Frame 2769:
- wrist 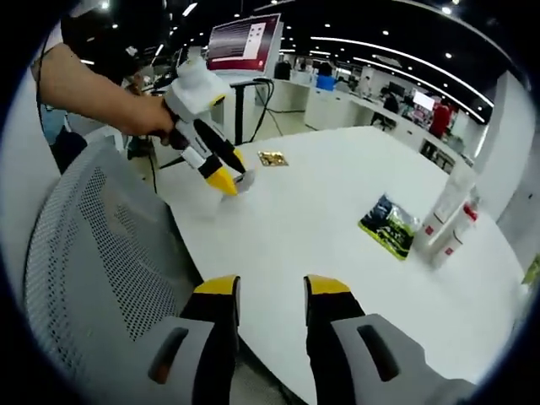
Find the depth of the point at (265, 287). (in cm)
Approx. 20.4cm
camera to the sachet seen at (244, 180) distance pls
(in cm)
Approx. 28.7cm
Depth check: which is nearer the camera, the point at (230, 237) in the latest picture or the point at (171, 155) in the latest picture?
The point at (230, 237) in the latest picture
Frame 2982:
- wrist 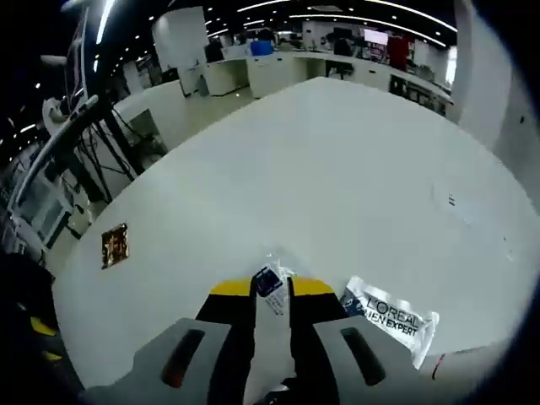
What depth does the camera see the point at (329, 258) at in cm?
Approx. 15.4cm
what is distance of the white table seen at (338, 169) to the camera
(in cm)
Approx. 23.1cm
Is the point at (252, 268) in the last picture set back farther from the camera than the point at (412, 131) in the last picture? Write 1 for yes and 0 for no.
0
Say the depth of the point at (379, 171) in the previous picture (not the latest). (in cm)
Approx. 47.3cm
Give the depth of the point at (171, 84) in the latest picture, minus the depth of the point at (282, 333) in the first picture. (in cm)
109.7cm
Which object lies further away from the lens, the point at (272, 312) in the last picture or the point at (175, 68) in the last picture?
The point at (175, 68) in the last picture
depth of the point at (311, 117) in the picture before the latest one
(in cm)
Approx. 286.4cm
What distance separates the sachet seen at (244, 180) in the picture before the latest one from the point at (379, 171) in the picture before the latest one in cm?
Approx. 42.4cm
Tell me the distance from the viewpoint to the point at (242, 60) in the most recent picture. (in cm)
Approx. 273.1cm
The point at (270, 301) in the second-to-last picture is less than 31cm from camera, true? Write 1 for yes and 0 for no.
1
